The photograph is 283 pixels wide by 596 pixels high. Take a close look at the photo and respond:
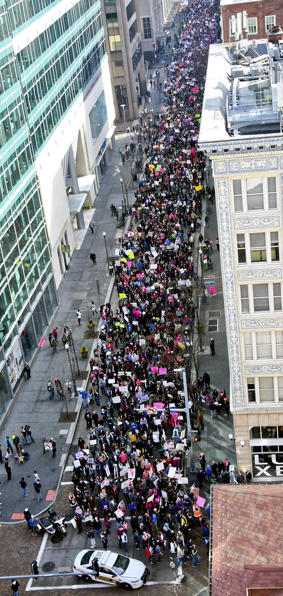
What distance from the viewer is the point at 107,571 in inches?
1443

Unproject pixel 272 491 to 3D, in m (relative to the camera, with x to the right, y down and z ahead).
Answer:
(5.45, 8.07, 32.69)

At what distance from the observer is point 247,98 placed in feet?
131

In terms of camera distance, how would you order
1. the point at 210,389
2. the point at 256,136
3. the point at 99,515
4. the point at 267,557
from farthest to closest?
1. the point at 210,389
2. the point at 99,515
3. the point at 256,136
4. the point at 267,557

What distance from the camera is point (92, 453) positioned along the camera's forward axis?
45.4 meters

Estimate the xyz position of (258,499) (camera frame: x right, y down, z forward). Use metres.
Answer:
(4.83, 8.30, 32.25)

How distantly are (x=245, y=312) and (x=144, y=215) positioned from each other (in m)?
38.3

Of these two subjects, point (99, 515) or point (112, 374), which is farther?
point (112, 374)

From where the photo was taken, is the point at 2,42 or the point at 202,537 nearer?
the point at 202,537

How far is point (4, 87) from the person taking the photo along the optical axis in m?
52.1

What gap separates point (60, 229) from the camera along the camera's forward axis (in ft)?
221

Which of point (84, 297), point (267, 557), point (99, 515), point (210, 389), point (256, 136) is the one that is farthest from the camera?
point (84, 297)

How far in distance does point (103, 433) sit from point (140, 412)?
251 centimetres

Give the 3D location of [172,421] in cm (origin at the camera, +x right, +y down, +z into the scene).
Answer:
(179, 718, 4559)

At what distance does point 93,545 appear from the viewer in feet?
129

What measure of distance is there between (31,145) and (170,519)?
31.5m

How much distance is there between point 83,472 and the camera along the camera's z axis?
1746 inches

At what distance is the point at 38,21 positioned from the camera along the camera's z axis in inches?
2442

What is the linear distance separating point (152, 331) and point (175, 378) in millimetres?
6919

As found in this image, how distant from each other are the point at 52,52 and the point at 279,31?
24.4m

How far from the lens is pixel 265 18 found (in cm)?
7606

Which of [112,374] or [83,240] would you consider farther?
[83,240]

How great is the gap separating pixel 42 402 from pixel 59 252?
19437 mm
